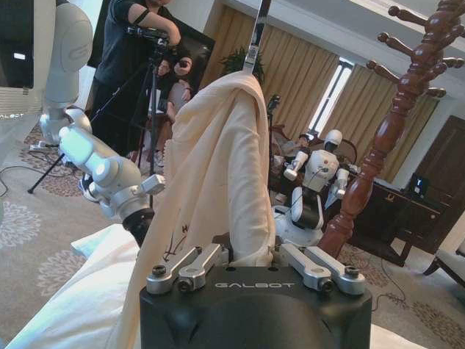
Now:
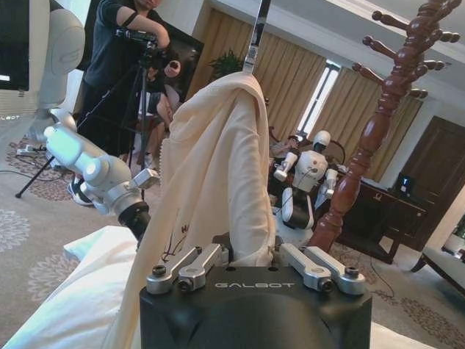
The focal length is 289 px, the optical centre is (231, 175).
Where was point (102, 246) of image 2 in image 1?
[108, 244]
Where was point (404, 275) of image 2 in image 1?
[416, 278]
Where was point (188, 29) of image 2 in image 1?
[199, 26]
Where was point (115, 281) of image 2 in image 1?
[120, 281]
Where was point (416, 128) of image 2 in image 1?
[431, 127]
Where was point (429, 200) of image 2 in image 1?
[443, 202]
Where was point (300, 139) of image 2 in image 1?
[311, 137]
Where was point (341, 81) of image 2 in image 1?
[354, 79]
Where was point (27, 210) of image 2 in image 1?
[38, 205]
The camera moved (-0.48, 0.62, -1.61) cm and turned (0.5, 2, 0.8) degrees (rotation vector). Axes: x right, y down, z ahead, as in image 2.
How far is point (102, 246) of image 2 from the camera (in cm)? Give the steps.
In image 1: (108, 244)
Lens distortion: small
With the camera's turn undone = (108, 244) rotated by (-0.5, -2, -0.8) degrees = (97, 250)
Shift in x = 97 - 102 = -5 px, too small to triangulate
Depth ≈ 80.7 cm
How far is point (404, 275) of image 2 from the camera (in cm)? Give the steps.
In image 1: (416, 278)
Lens distortion: small
With the camera's turn undone = (416, 278) rotated by (-0.5, -2, -0.8) degrees = (404, 276)
Shift in y = 276 - 275 = 1 px, too small to triangulate
Depth ≈ 335.0 cm
